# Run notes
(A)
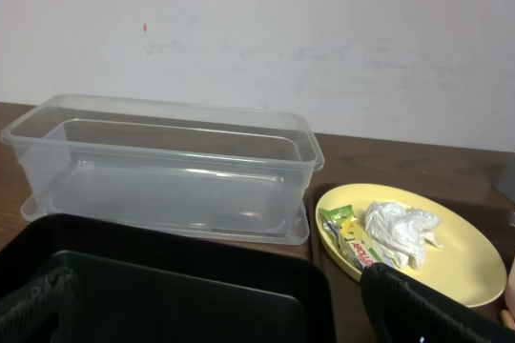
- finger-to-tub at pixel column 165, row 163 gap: 21.2 cm
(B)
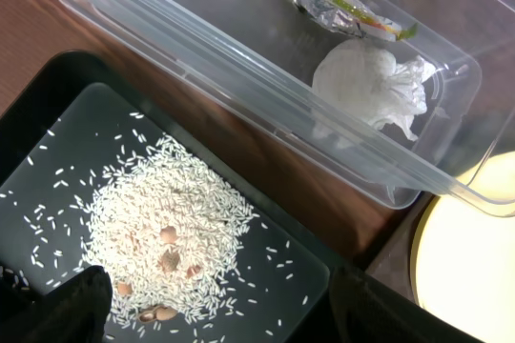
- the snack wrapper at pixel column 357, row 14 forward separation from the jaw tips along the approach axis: 17.4 cm
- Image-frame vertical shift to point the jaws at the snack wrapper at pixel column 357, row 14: up
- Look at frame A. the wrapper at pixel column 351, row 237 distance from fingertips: 28.7 cm
